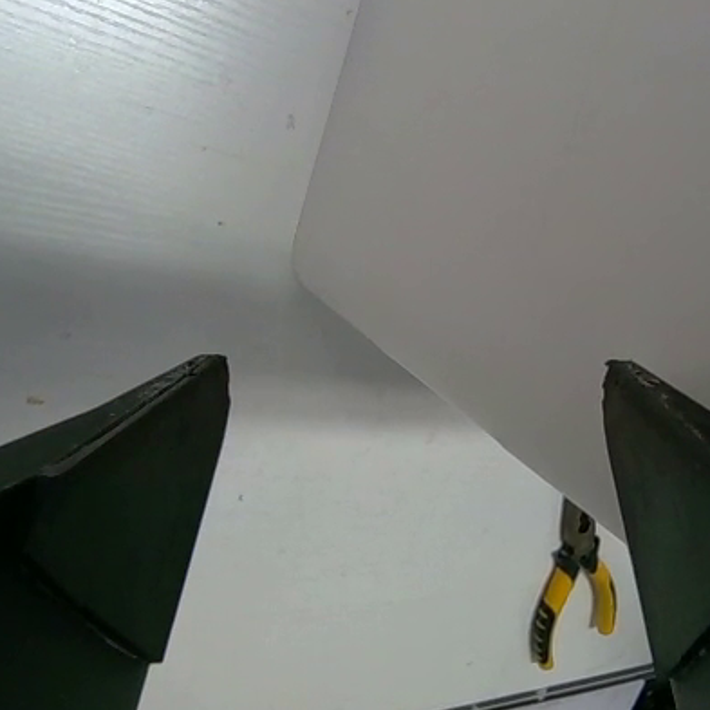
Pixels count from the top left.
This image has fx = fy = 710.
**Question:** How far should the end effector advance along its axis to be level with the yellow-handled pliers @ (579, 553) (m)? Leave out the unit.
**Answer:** 0.091

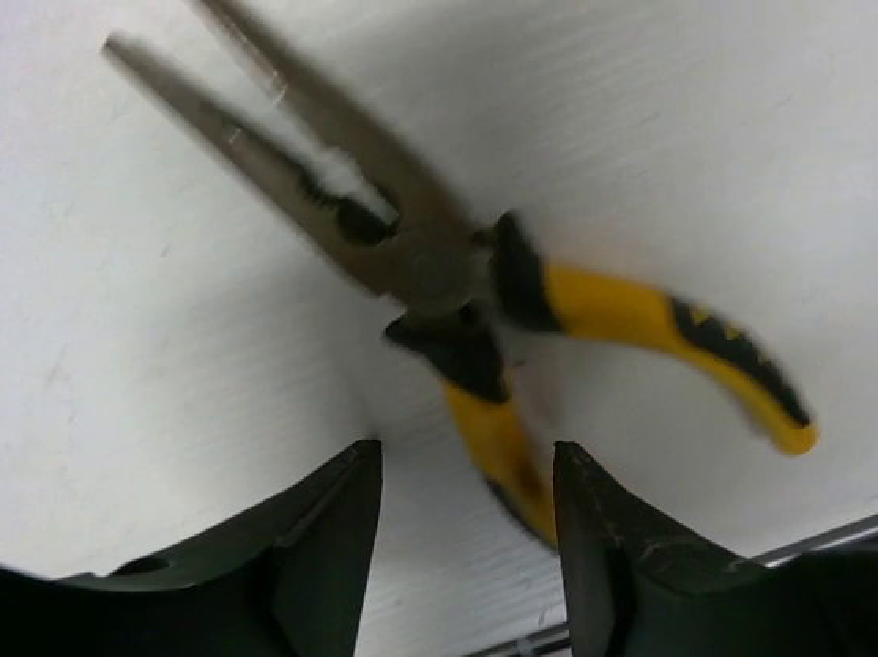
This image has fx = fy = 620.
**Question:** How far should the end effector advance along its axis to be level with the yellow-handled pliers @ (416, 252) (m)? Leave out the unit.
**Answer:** 0.009

